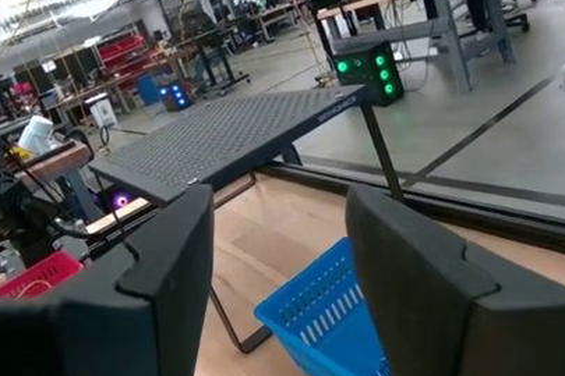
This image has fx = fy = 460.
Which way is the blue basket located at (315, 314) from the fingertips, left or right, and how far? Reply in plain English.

For the blue basket located at (315, 314): 0.046 meters right.

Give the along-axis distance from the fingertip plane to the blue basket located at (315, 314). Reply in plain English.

0.187 meters forward.

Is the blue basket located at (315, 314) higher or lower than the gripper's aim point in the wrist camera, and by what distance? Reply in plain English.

0.208 meters down in the tool frame.

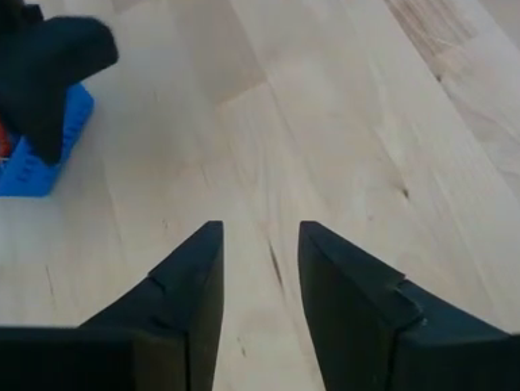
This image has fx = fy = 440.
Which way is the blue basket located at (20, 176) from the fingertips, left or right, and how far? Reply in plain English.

For the blue basket: 0.159 meters left.

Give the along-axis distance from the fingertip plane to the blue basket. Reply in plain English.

0.206 meters forward.

